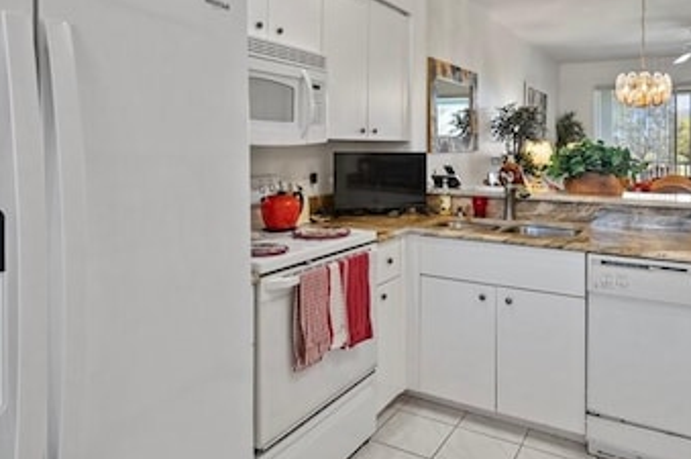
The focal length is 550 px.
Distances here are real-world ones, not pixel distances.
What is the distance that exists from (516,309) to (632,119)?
6.34m

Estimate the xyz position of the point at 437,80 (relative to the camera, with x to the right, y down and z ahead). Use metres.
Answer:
(0.63, -1.02, 3.62)

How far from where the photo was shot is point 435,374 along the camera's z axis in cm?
276

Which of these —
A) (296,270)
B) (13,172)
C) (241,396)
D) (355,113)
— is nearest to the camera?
(13,172)

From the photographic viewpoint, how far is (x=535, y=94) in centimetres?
649

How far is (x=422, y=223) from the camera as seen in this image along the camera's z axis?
288cm

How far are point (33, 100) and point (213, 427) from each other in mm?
813

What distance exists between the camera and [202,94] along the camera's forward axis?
1192 millimetres

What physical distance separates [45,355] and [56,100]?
40 centimetres

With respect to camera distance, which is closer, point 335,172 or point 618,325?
point 618,325

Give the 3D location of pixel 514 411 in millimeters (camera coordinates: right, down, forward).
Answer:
(767, 800, 2544)

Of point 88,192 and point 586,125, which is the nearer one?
point 88,192

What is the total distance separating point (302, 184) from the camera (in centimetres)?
293

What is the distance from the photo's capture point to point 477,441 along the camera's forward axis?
2517mm

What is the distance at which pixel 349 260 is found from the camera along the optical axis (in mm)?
2195

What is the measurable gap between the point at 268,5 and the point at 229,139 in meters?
1.15

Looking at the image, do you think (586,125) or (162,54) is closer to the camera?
(162,54)

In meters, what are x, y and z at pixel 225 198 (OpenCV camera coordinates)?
(-0.28, -0.08, 1.29)

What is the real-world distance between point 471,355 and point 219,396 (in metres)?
1.59

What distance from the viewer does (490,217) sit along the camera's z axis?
317 cm

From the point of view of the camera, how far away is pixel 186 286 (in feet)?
3.96

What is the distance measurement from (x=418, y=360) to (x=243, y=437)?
1.52 metres

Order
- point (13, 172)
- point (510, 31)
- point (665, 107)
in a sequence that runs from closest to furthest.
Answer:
point (13, 172), point (510, 31), point (665, 107)
